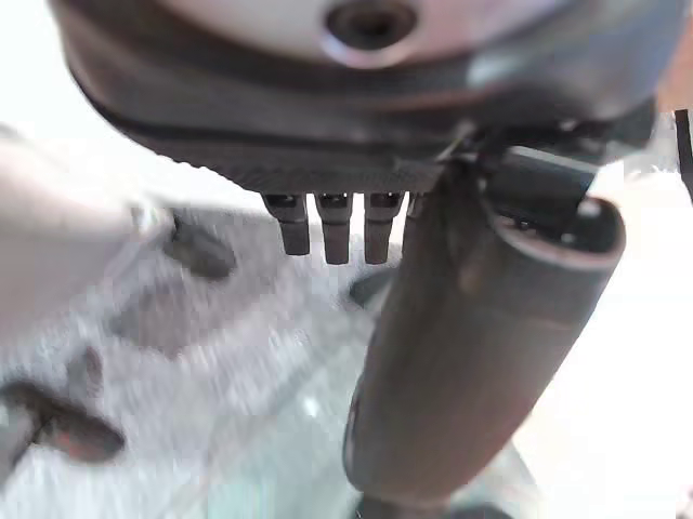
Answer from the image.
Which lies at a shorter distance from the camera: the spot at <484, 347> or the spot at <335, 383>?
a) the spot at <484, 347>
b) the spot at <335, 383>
a)
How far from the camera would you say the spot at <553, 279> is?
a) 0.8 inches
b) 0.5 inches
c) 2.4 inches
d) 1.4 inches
c)
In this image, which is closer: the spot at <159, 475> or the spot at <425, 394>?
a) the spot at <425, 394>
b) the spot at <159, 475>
a)
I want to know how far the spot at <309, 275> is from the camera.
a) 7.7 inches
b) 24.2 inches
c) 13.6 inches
b)
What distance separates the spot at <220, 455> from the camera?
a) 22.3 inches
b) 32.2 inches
a)
